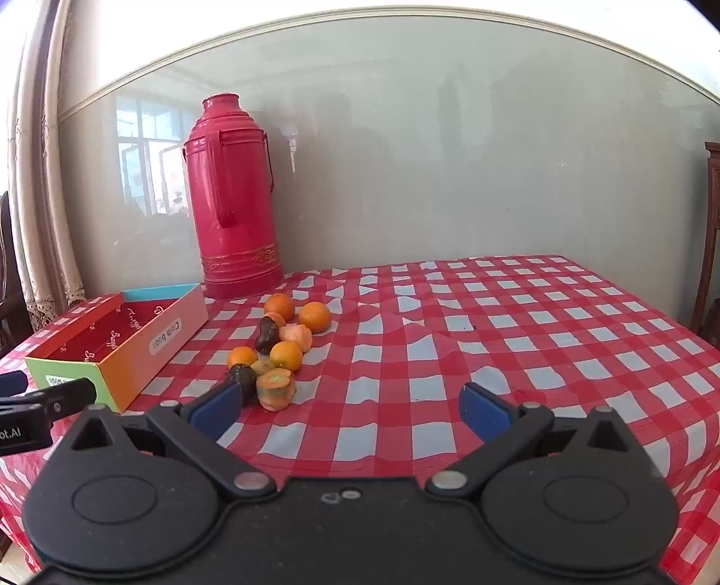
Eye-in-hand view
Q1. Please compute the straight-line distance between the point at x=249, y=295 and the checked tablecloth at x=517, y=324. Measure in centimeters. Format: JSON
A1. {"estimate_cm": 41.7}

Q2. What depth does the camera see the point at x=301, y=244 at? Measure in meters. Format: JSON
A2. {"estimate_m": 0.669}

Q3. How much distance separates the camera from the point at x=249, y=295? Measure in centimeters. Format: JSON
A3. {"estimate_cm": 55.2}

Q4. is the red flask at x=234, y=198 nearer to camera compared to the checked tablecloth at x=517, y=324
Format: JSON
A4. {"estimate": false}

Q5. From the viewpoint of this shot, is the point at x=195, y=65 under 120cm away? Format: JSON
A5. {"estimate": true}

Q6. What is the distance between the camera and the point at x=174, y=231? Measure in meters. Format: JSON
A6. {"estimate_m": 0.672}

